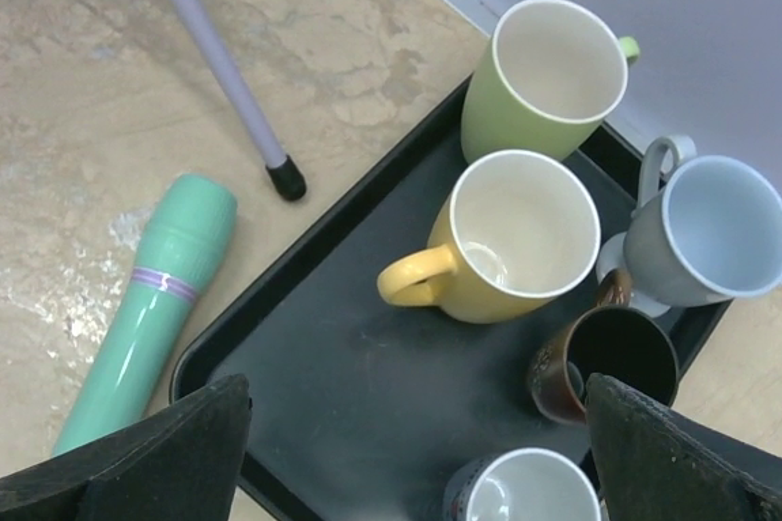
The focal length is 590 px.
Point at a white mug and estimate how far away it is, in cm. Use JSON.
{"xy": [705, 248], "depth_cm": 37.4}
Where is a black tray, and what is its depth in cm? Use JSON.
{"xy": [388, 393], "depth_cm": 36.6}
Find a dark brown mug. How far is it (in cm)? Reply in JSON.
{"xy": [612, 343], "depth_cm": 33.9}
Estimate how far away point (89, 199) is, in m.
0.355
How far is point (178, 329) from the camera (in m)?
0.329
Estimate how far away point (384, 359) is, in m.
0.370
